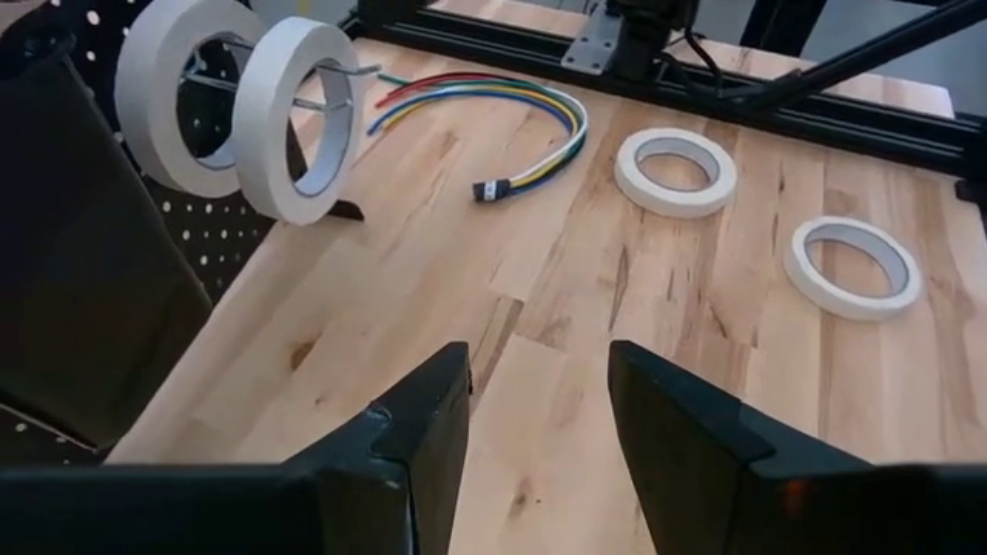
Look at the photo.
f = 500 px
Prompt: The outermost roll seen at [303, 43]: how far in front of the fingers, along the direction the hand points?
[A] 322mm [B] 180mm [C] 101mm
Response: [B] 180mm

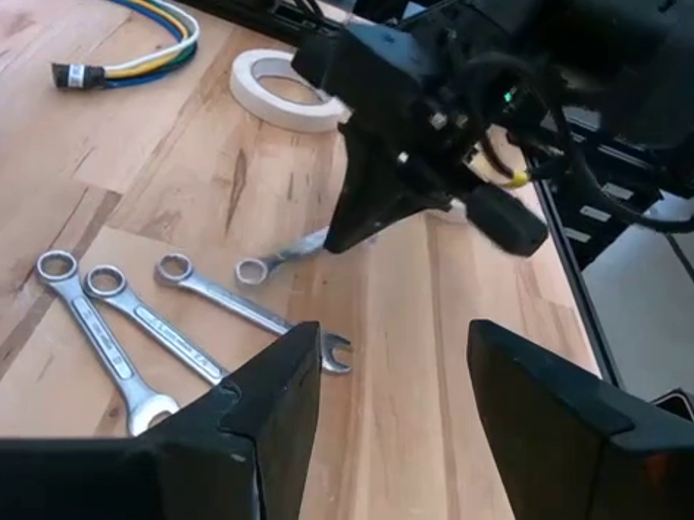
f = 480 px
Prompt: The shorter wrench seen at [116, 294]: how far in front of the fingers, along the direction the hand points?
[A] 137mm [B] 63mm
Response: [A] 137mm

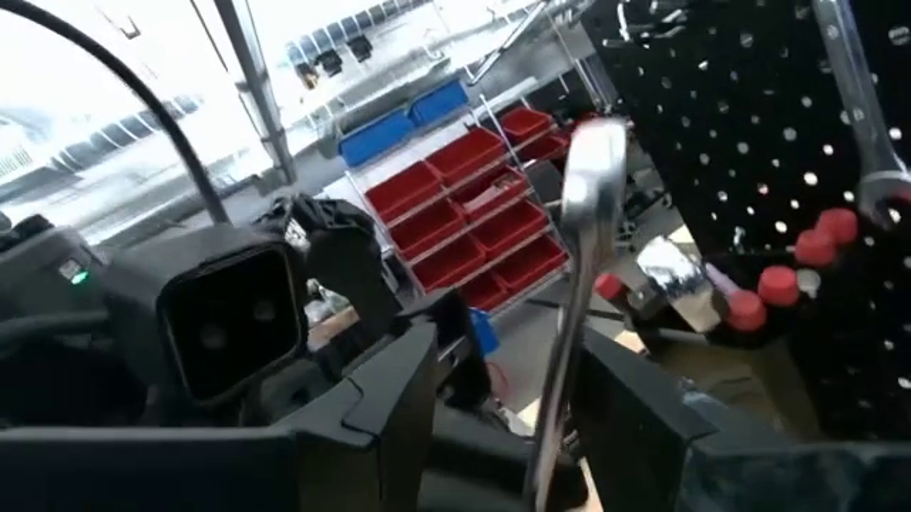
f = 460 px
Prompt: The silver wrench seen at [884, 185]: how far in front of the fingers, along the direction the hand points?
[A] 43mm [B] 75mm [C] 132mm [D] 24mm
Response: [B] 75mm

